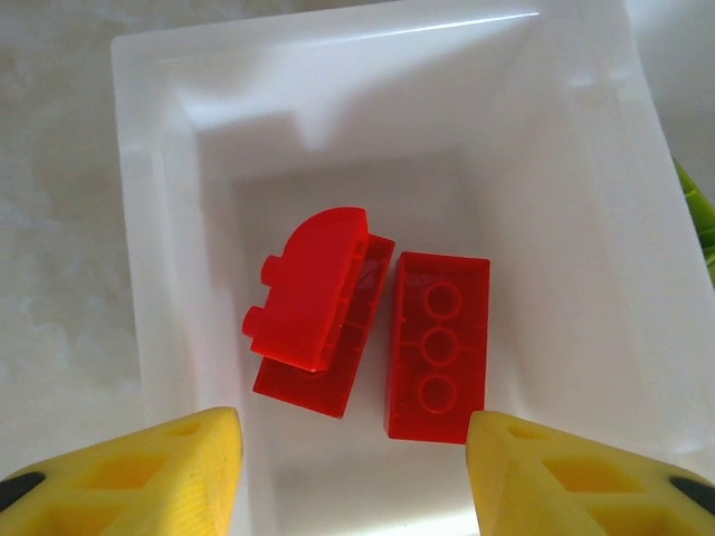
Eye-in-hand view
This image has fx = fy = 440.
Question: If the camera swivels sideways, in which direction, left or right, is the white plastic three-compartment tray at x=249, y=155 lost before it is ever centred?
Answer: right

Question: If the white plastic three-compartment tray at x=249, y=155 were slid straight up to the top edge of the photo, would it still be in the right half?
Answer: no

